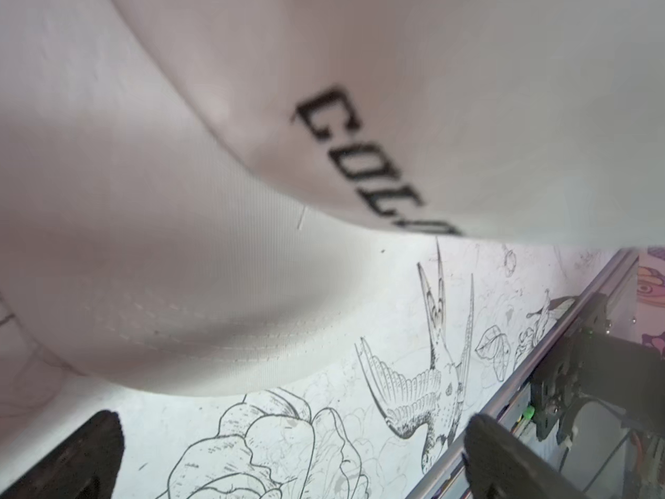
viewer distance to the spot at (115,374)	11.0 cm
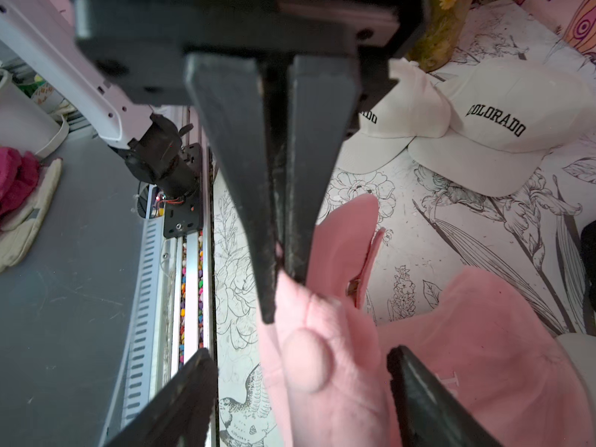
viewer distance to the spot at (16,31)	23.8 cm
